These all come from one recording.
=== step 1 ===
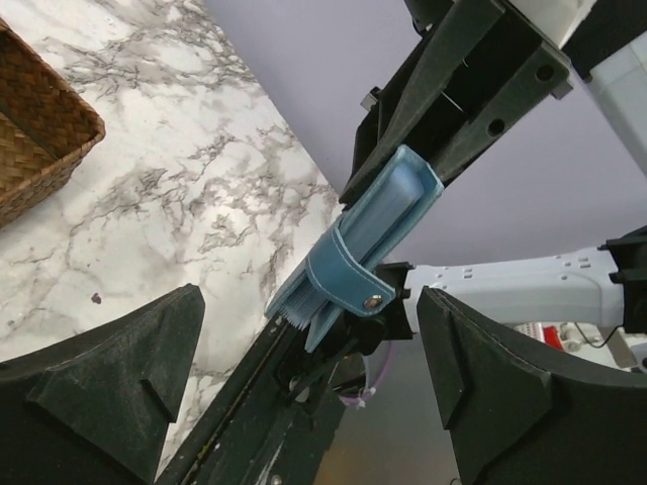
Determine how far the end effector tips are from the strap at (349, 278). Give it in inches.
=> 1.1
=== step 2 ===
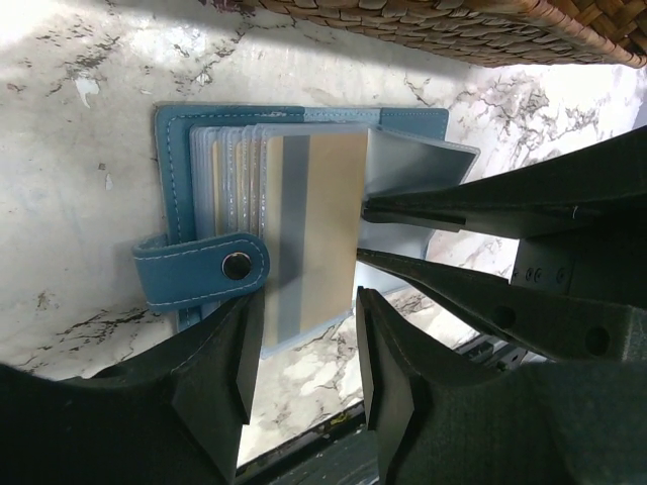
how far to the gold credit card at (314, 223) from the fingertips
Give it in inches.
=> 1.2
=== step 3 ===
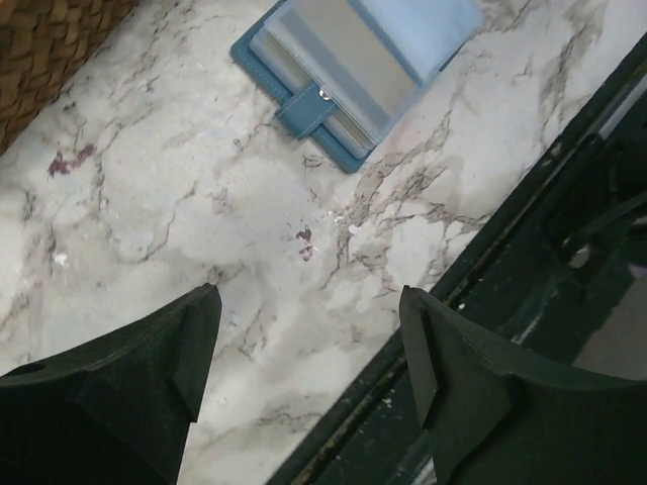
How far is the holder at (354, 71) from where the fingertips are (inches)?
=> 6.1
